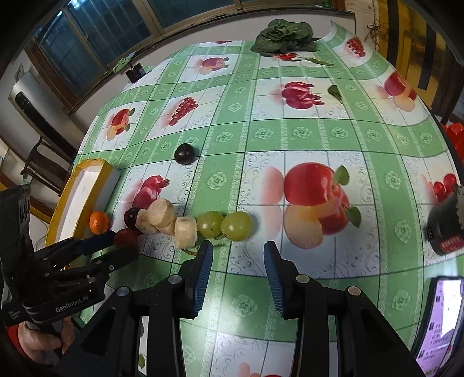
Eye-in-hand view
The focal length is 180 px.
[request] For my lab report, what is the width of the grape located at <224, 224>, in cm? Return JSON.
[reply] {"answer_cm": 3}
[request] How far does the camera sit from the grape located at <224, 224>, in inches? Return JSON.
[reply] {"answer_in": 6}
